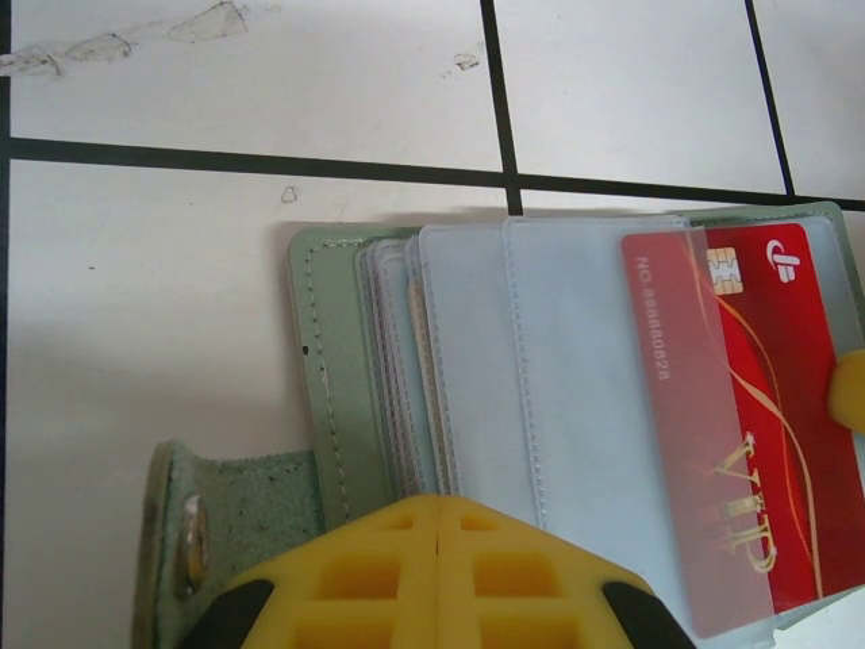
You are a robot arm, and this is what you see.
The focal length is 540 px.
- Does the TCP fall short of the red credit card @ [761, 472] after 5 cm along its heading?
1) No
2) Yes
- 1
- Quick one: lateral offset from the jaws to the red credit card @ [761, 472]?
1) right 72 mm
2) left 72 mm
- 1
